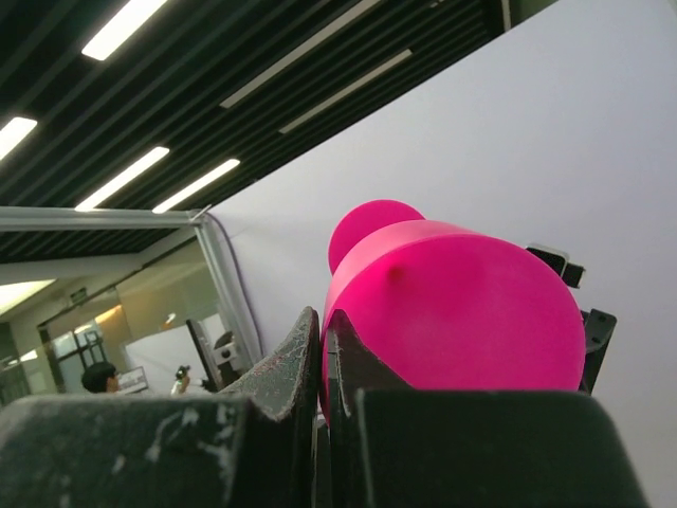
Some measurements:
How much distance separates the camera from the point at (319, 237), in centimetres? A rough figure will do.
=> 92 centimetres.
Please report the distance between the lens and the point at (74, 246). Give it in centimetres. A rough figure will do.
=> 397 centimetres.
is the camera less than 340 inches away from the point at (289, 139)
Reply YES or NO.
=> YES.
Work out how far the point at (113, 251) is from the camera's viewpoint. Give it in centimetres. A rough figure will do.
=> 441 centimetres.
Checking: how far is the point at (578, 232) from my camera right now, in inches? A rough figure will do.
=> 28 inches.
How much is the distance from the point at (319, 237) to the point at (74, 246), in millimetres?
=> 3952 millimetres.
